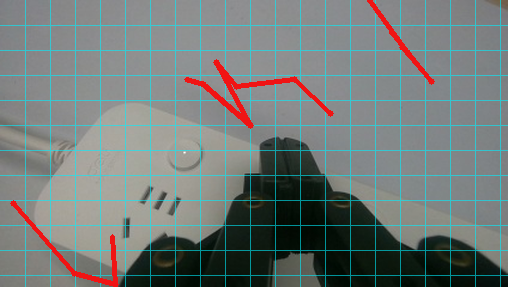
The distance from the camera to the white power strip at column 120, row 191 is 10.6 cm.
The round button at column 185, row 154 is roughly 1.4 cm across.
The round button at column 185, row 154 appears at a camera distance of 11.3 cm.
